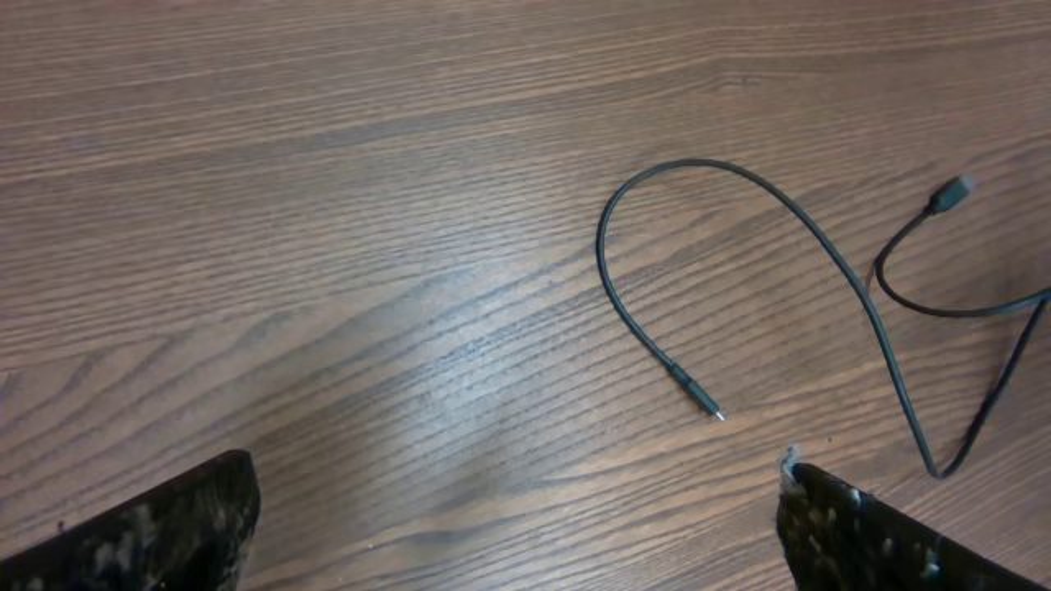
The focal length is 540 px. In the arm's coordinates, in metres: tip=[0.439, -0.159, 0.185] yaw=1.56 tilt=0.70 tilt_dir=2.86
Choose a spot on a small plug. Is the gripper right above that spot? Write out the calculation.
Small plug: at (954, 191)
Where the gripper would land: (442, 436)
Offset right in the picture ~ 0.358 m
Offset up in the picture ~ 0.171 m
Picture right, in the arm's axes = (cos(yaw), sin(yaw)) = (cos(1.56), sin(1.56)) = (0.011, 1.000)
Picture up, in the arm's axes = (-sin(yaw), cos(yaw)) = (-1.000, 0.011)
Move = offset right * picture right + offset up * picture up = 0.358 * (0.011, 1.000) + 0.171 * (-1.000, 0.011) = (-0.167, 0.360) m
Target = tip + move = (0.439, -0.159) + (-0.167, 0.360) = (0.272, 0.201) m
Length of the move = sqrt((-0.167)**2 + 0.360**2) = 0.397 m
Lined up (within 0.02 m)? 0.397 >= 0.02, so no
